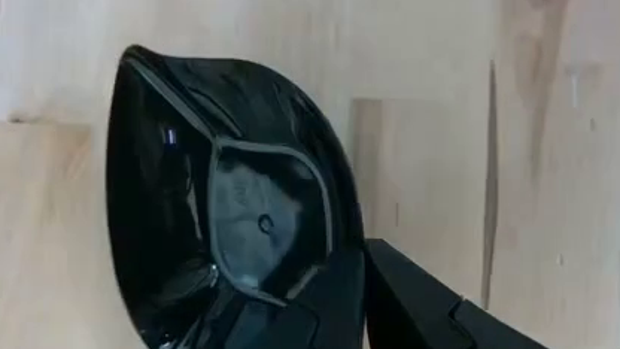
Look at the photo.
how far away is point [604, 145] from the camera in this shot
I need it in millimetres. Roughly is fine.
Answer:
142
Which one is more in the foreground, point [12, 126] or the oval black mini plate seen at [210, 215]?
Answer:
oval black mini plate seen at [210, 215]
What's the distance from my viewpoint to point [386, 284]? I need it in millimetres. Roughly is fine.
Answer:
81
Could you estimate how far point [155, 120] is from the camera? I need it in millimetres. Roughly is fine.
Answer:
119
